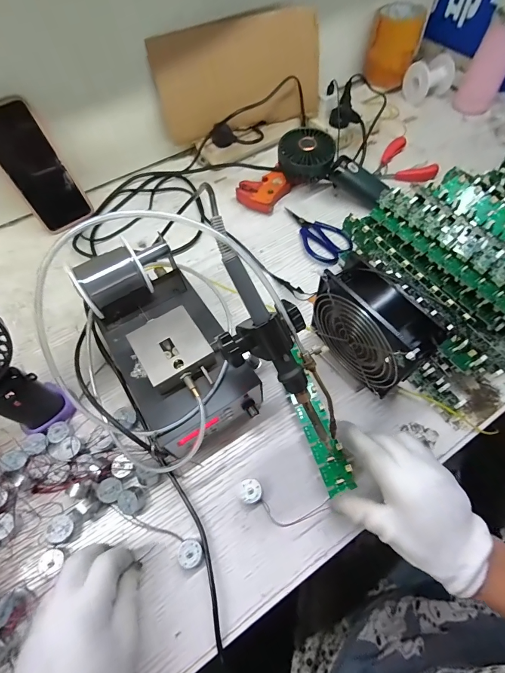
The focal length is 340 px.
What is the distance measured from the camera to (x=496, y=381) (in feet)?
1.294

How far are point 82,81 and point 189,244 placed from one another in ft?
1.111

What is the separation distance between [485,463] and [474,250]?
27.39 inches

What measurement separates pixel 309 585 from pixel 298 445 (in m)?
0.264

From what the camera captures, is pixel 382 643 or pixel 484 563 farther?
pixel 382 643

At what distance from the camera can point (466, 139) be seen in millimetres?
610

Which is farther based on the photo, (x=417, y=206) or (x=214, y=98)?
(x=214, y=98)

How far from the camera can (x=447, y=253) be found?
0.386m

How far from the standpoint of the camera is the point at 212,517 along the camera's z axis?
334 mm

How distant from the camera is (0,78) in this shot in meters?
0.512

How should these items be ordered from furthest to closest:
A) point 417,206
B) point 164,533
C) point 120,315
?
point 417,206 > point 120,315 > point 164,533

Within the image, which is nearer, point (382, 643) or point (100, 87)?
point (382, 643)

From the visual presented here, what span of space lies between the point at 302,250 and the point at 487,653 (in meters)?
0.498

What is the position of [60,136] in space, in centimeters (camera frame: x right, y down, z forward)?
(-32.5, -33.8, 56.9)

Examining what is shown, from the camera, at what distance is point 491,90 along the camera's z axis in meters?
0.610

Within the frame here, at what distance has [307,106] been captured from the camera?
0.586 metres

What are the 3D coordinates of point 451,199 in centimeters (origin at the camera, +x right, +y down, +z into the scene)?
(24.3, -16.8, 41.2)

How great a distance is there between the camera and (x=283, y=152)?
0.511 m

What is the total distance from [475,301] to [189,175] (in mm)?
476

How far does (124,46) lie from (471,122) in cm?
62.7

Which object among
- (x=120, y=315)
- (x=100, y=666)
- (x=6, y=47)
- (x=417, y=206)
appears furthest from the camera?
(x=6, y=47)

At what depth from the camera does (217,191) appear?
564 millimetres

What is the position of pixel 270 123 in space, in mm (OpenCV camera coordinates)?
(31, -376, 594)
